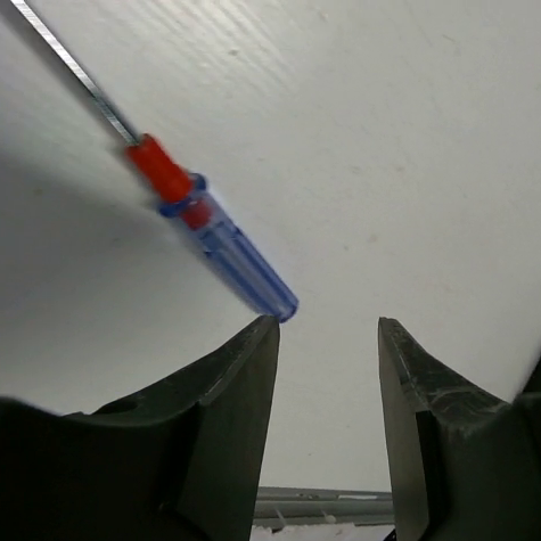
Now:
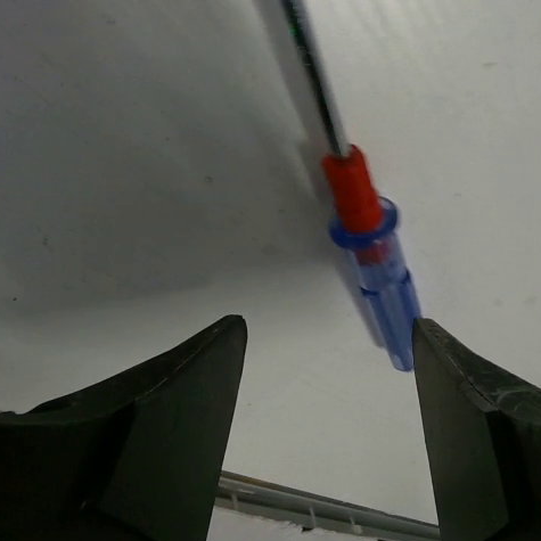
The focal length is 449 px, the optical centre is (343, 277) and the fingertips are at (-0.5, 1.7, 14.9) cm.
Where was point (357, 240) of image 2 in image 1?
[177, 207]
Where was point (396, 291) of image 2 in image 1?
[234, 245]
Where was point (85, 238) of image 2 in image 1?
out of view
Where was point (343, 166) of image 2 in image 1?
[138, 150]
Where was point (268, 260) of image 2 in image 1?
[119, 251]
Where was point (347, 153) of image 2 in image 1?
[142, 140]
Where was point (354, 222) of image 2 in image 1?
[168, 193]
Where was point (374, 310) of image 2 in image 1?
[226, 270]
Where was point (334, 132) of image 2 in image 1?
[124, 126]
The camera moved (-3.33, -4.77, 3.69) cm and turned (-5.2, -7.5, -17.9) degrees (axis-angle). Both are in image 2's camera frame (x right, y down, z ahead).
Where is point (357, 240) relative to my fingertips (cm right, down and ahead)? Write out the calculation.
Same point in image 1: (177, 207)
Lens distortion: small
Corrected for the turn = (177, 207) rotated by (5.2, 7.5, 17.9) degrees = (272, 130)
Disparity in y = 130 − 240 = -110 px
Pixels from centre = 130 − 277 = -147 px
Depth = (focal length × move down − pixels from centre × move ahead) / disparity = (449 × (-4.77) − (-147) × 3.69) / (-110) = (-2141.73 − (-542.43)) / (-110) = -1599.3 / (-110) = 14.5 cm
Right of the camera = (x − centre x) × depth / focal length = (357 − 343) × 14.5 / 449 = 0.5 cm
Down from the camera = (y − centre y) × depth / focal length = (240 − 277) × 14.5 / 449 = -1.2 cm
From the fingertips = (right, down, depth) − fingertips = (0.5, -1.2, 14.5) − (-0.5, 1.7, 14.9) = (1.0, -2.9, -0.4) cm
If I closed now, would that point be between the fingertips? no
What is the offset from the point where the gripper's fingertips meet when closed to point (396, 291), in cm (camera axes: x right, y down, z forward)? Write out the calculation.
Same point in image 1: (234, 245)
Lens distortion: small
Corrected for the turn = (234, 245) rotated by (5.2, 7.5, 17.9) degrees = (314, 183)
Disparity in y = 183 − 291 = -108 px
Pixels from centre = 183 − 277 = -94 px
Depth = (focal length × move down − pixels from centre × move ahead) / disparity = (449 × (-4.77) − (-94) × 3.69) / (-108) = (-2141.73 − (-346.86)) / (-108) = -1794.87 / (-108) = 16.6 cm
Right of the camera = (x − centre x) × depth / focal length = (396 − 343) × 16.6 / 449 = 2.0 cm
Down from the camera = (y − centre y) × depth / focal length = (291 − 277) × 16.6 / 449 = 0.5 cm
From the fingertips = (right, down, depth) − fingertips = (2.0, 0.5, 16.6) − (-0.5, 1.7, 14.9) = (2.5, -1.2, 1.7) cm
If I closed now, would that point be between the fingertips? no
